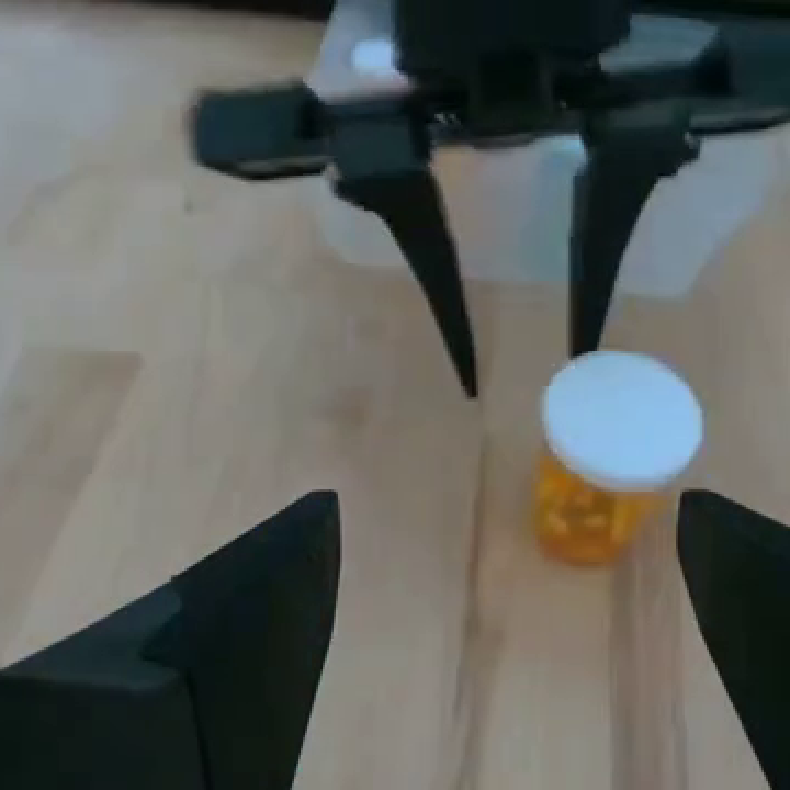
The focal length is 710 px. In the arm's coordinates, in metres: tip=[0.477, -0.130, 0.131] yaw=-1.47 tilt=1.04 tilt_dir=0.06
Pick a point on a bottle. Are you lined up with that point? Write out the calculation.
Bottle: at (613, 457)
Spot straight below the gripper: (454, 743)
Error right in the picture: about 0.038 m
Error up in the picture: about 0.056 m
Picture right, in the arm's axes = (cos(yaw), sin(yaw)) = (cos(-1.47), sin(-1.47)) = (0.101, -0.995)
Picture up, in the arm's axes = (-sin(yaw), cos(yaw)) = (0.995, 0.101)
Move = error right * picture right + error up * picture up = 0.038 * (0.101, -0.995) + 0.056 * (0.995, 0.101) = (0.060, -0.032) m
Target = tip + move = (0.477, -0.130) + (0.060, -0.032) = (0.537, -0.162) m
Length of the move = sqrt(0.060^2 + (-0.032)^2) = 0.068 m
Lined up (within 0.02 m)? 0.068 >= 0.02, so no
